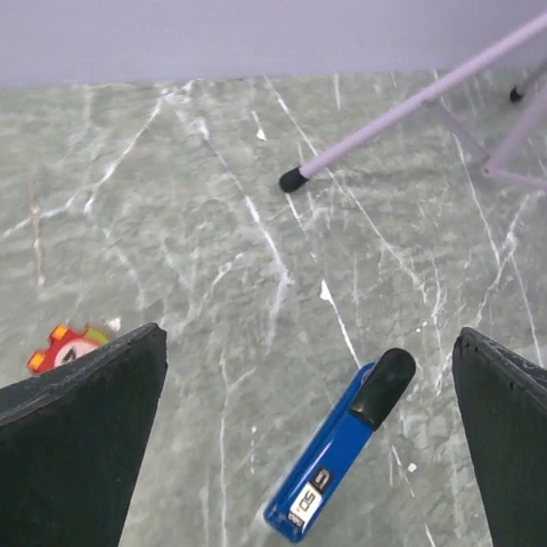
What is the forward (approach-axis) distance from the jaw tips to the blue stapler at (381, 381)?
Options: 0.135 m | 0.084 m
0.084 m
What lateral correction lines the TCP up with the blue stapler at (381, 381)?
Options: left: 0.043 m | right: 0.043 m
right: 0.043 m
